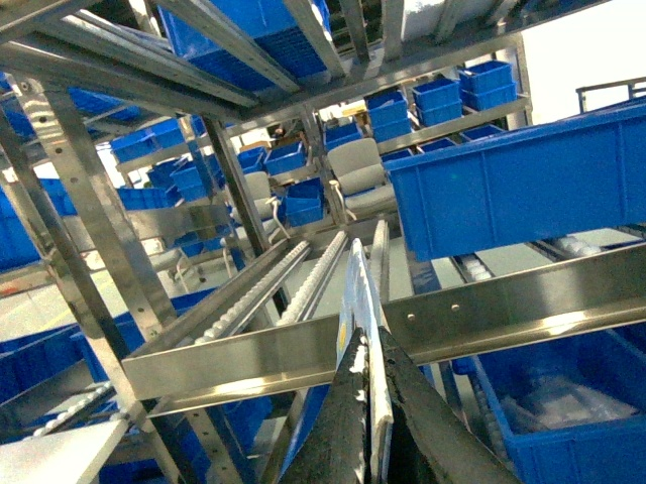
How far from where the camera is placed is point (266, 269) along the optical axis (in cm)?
116.7

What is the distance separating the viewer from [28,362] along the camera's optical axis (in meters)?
1.360

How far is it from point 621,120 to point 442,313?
374 mm

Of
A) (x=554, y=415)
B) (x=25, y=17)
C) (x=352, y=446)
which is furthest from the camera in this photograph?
(x=554, y=415)

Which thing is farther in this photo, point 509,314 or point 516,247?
point 516,247

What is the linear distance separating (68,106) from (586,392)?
4.169ft

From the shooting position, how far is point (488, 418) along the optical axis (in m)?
1.059

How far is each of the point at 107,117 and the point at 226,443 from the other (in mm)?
942

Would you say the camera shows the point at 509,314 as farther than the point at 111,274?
No

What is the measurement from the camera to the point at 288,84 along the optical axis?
1125 millimetres

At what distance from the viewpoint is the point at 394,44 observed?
3.483 feet

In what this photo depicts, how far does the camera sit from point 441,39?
1107 mm

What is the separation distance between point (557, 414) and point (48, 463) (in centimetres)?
109.0

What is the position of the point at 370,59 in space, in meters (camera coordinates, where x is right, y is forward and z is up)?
(0.113, 1.199, 0.563)

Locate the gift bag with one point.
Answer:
(360, 301)

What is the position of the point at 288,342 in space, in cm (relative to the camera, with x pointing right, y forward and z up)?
(-6.4, 58.4, -13.2)

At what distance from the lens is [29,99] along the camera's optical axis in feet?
1.977

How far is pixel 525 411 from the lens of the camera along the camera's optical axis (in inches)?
37.20
